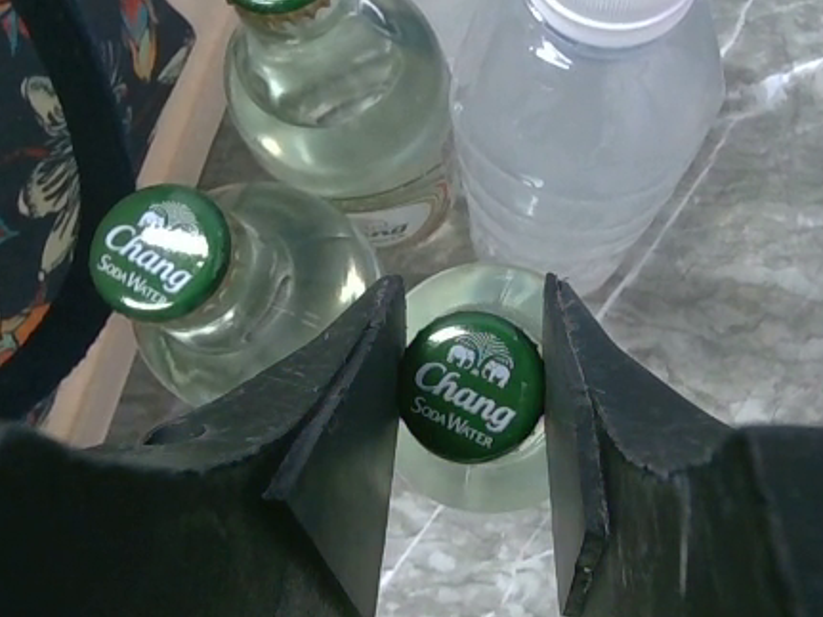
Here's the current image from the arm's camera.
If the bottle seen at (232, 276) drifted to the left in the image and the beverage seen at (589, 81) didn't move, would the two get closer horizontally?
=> No
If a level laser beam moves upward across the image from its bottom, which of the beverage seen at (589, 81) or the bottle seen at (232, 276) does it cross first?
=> The bottle
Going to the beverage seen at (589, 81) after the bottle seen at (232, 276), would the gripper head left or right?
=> Right
